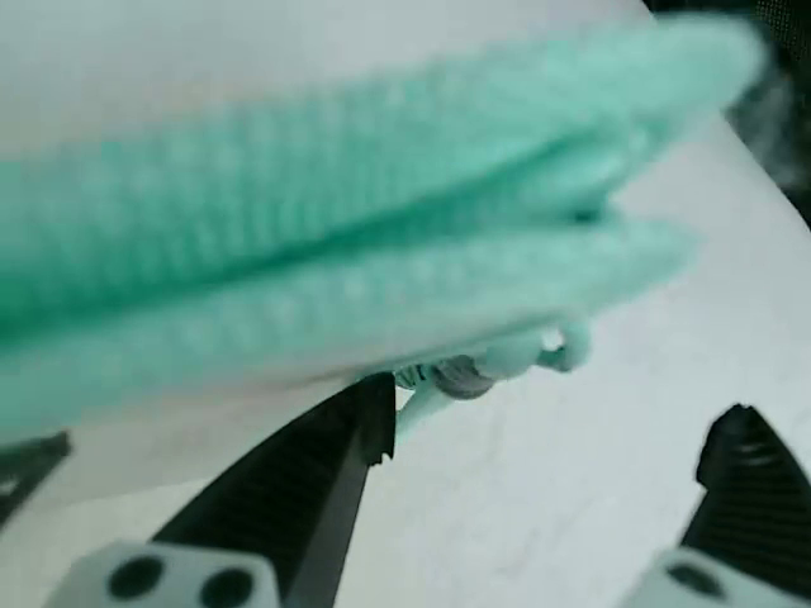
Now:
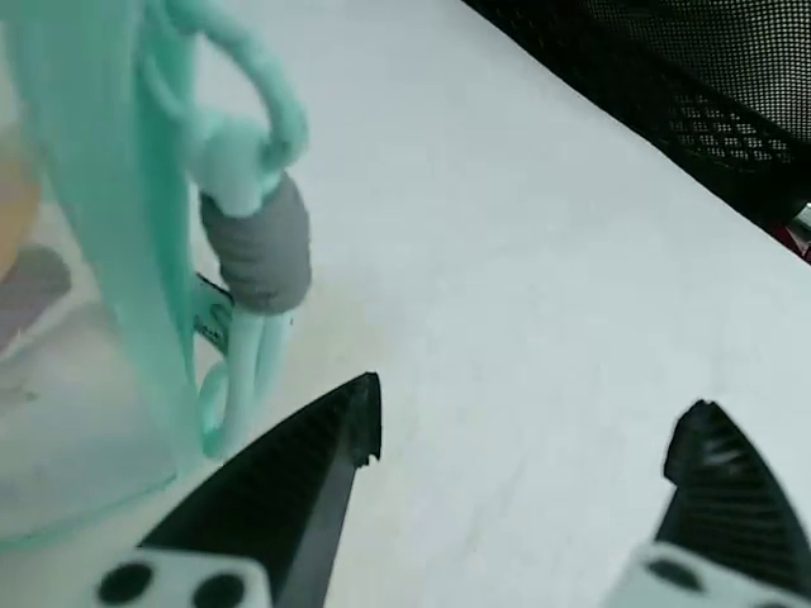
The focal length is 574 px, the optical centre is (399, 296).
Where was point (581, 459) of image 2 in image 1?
[618, 508]
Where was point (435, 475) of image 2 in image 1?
[491, 489]
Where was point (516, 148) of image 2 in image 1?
[638, 201]
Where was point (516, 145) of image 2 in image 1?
[639, 197]
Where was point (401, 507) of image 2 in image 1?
[456, 508]
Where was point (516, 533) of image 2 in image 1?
[546, 557]
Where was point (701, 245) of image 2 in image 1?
[782, 339]
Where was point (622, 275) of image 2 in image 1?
[702, 350]
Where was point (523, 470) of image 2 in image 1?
[567, 505]
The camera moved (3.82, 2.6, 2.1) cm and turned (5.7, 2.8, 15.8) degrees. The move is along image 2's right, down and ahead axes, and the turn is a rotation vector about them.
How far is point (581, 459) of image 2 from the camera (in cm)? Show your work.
In image 1: (618, 508)
Lens distortion: small
Corrected for the turn = (618, 508) rotated by (-5.7, -2.8, -15.8) degrees = (652, 503)
Shift in x = 652 - 581 = 71 px
Pixels from centre = 652 - 399 = 253 px
Depth = (focal length * move right - pixels from centre * move ahead) / shift = (574 * 3.82 - 253 * 2.1) / 71 = (2192.68 - 531.3) / 71 = 1661.38 / 71 = 23.4 cm
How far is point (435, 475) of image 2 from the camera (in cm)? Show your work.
In image 1: (491, 489)
Lens distortion: small
Corrected for the turn = (491, 489) rotated by (-5.7, -2.8, -15.8) degrees = (524, 522)
Shift in x = 524 - 435 = 89 px
Pixels from centre = 524 - 399 = 125 px
Depth = (focal length * move right - pixels from centre * move ahead) / shift = (574 * 3.82 - 125 * 2.1) / 89 = (2192.68 - 262.5) / 89 = 1930.18 / 89 = 21.7 cm
